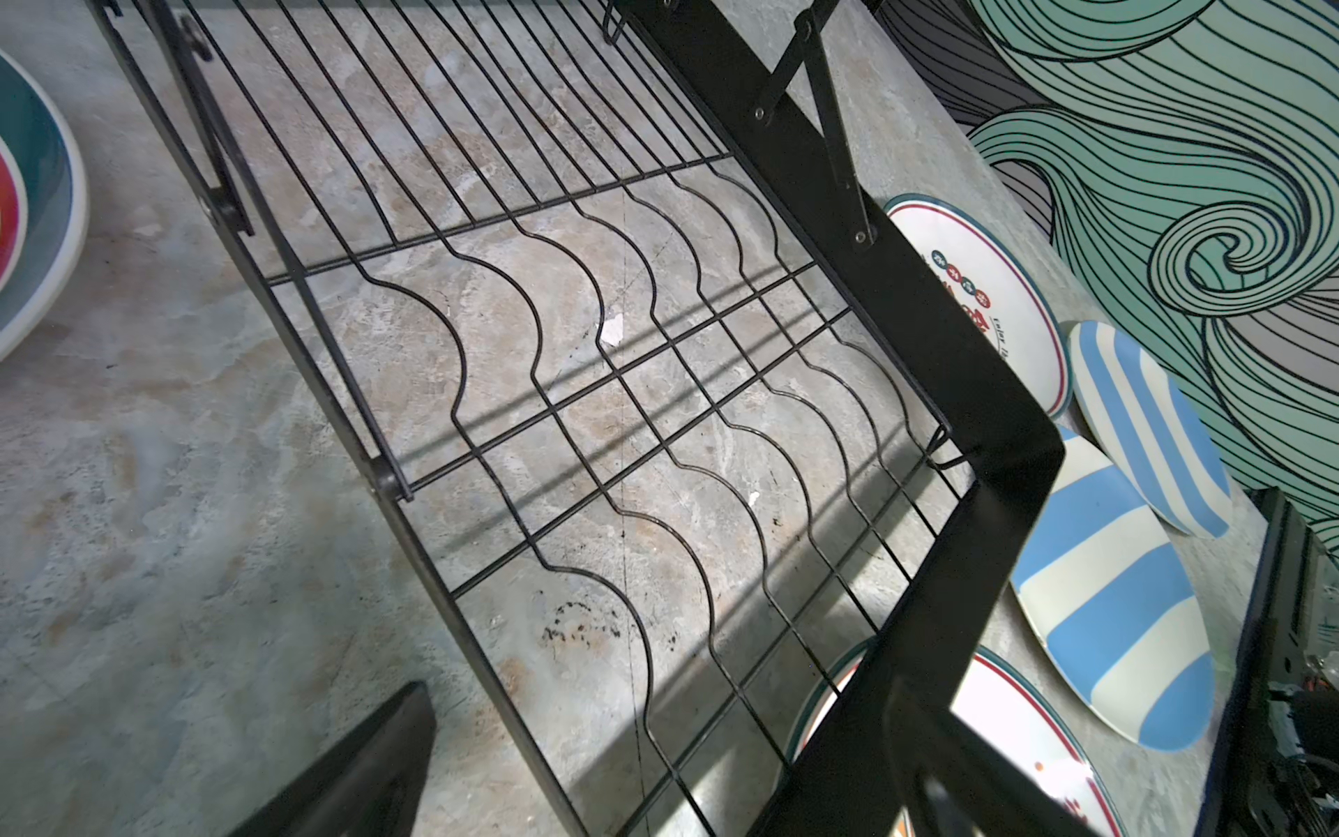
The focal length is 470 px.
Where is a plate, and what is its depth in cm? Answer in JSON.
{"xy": [983, 277], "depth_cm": 42.2}
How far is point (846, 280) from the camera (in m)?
0.291
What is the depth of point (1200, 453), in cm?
44.5
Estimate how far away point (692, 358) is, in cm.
24.9
